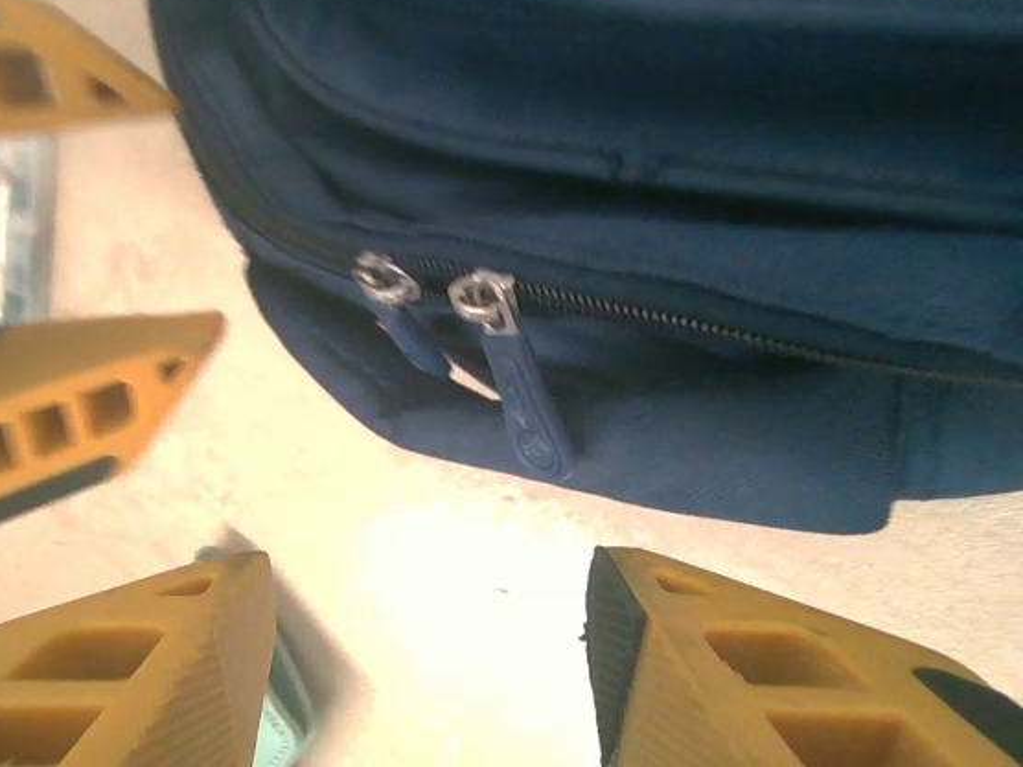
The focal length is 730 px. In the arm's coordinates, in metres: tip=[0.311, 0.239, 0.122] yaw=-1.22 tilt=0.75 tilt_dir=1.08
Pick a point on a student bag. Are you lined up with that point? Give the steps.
Student bag: at (619, 105)
Where the gripper would land if lowered vertically: (583, 513)
Error right in the image ≈ 0.009 m
Error up in the image ≈ 0.078 m
Image right, in the arm's axes = (cos(yaw), sin(yaw)) = (cos(-1.22), sin(-1.22)) = (0.344, -0.939)
Image up, in the arm's axes = (-sin(yaw), cos(yaw)) = (0.939, 0.344)
Move = error right · image right + error up · image up = 0.009 · (0.344, -0.939) + 0.078 · (0.939, 0.344) = (0.076, 0.018) m
Goal = tip + move = (0.311, 0.239) + (0.076, 0.018) = (0.387, 0.257) m
Distance to move = √(0.076² + 0.018²) = 0.078 m
Lined up (within 0.02 m)? 0.078 ≥ 0.02, so no
